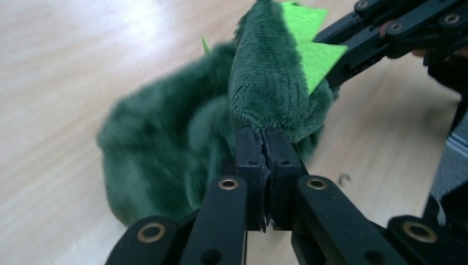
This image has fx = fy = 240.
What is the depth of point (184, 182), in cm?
13.3
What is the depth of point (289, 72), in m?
0.116
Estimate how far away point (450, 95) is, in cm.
28.3
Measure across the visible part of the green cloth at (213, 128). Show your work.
True span ≈ 12.6 cm
Edge pixels: (109, 204), (303, 64)
Apparent span = √((303 - 109)² + (204 - 64)²) = 239 px
